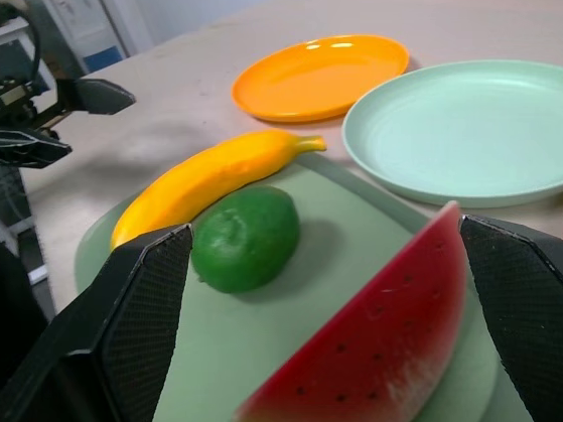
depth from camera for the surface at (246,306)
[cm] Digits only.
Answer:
23.3
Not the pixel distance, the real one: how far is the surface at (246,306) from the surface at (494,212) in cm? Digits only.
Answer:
16.3
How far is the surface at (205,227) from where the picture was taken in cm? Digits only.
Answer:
22.8
